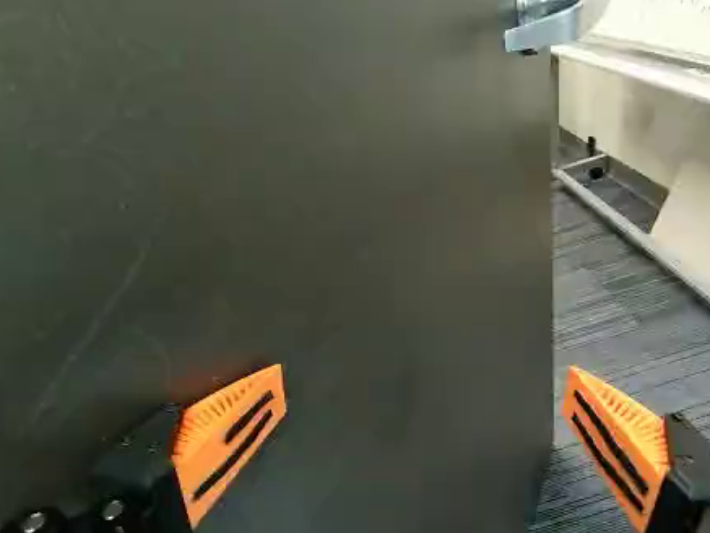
Input: Checking: how far is point (640, 320) from my camera right now?
Output: 113.8 cm.
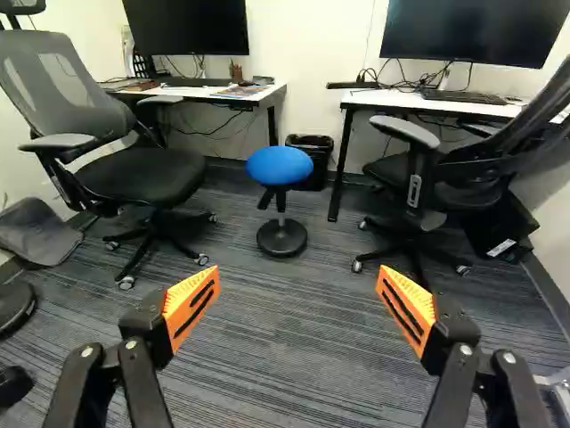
Input: Checking: how far is point (404, 367) from my camera right now?
Output: 85.9 cm.
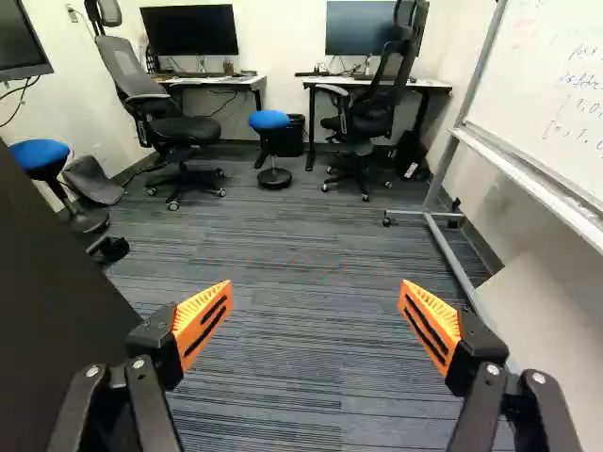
Input: Checking: how far is point (308, 56) from my camera right now?
Output: 219.3 cm.
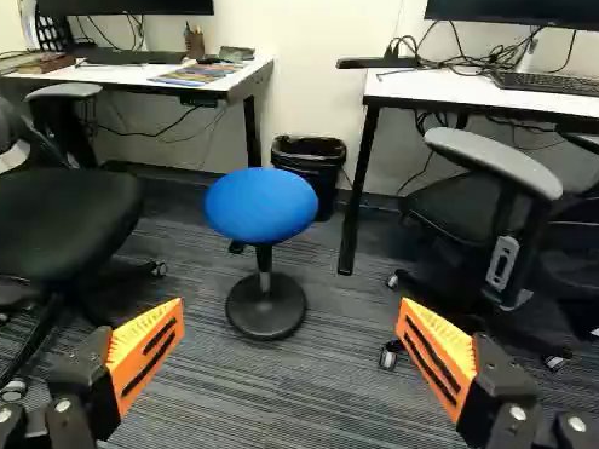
Input: Checking: how far is point (314, 335) from my camera right now?
Output: 109.3 cm.
